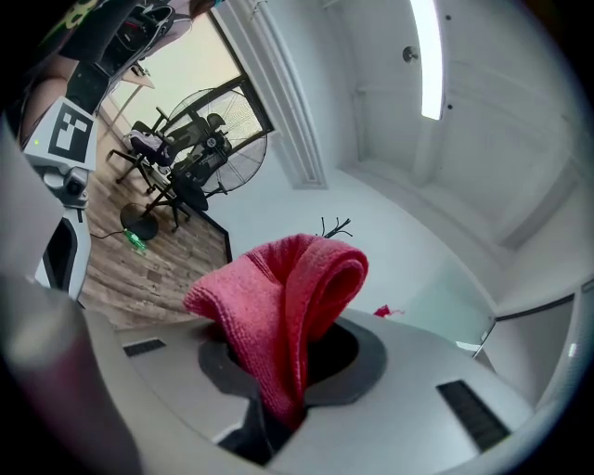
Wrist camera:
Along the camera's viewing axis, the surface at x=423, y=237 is 4.2 feet out.
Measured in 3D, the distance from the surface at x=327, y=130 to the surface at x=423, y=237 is 6.8 feet.
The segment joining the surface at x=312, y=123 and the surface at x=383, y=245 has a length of 5.5 feet.
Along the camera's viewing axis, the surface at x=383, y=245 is 4.6 feet out.
